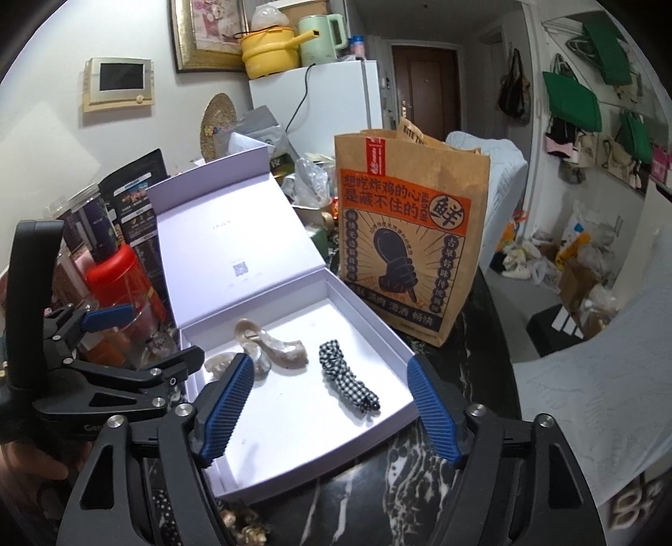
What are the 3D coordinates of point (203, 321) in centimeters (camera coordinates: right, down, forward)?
(-16.5, 4.5, 30.4)

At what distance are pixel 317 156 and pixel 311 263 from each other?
0.677 m

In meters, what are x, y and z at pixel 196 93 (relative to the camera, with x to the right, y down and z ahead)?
(-0.458, -0.656, 0.606)

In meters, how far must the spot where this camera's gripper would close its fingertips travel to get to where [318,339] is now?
0.206

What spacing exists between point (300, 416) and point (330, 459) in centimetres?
7.7

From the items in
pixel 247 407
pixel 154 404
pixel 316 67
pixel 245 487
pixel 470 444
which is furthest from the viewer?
pixel 316 67

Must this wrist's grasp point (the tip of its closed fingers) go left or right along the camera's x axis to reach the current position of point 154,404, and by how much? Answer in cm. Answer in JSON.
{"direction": "left", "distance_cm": 8.6}

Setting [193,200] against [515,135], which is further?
[515,135]

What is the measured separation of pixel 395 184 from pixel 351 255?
0.365 ft

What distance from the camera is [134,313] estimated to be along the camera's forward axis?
193 mm

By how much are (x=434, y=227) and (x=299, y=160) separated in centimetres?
35.6

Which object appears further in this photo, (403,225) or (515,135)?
(515,135)

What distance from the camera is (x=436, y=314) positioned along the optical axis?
0.277m

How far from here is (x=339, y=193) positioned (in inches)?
10.50

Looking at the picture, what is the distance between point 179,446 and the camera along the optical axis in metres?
0.058

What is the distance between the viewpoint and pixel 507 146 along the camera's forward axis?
0.446 metres

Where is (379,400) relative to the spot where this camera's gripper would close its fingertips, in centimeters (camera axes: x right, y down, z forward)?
(5.1, 8.5, 12.6)

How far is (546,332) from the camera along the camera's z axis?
3.032 ft

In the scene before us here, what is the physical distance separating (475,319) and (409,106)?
144.10 inches

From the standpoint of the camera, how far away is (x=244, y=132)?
526 mm

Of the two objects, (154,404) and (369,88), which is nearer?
(154,404)

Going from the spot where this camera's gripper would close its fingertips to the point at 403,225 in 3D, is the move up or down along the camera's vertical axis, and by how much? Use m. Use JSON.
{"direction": "up", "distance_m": 0.098}

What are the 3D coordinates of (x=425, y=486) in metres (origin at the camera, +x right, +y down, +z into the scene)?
(0.088, 0.187, 0.176)

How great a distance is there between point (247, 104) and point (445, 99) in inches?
123.27

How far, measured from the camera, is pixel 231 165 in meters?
0.382

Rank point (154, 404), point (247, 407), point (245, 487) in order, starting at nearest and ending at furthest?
point (154, 404) < point (245, 487) < point (247, 407)

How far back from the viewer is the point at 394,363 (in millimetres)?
275
